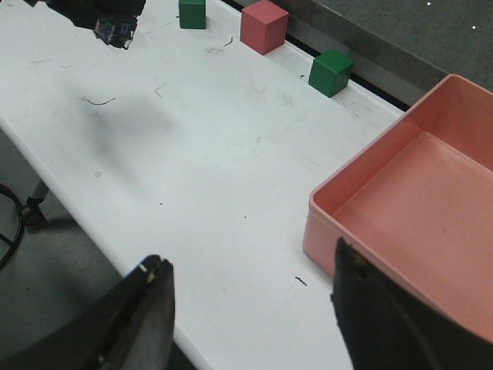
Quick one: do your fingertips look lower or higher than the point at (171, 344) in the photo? higher
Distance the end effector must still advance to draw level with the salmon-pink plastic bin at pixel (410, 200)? 0.363 m
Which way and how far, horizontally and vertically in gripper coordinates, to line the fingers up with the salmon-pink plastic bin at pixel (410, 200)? right 0.213 m / down 0.136 m
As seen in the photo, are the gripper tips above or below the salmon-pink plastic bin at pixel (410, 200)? below
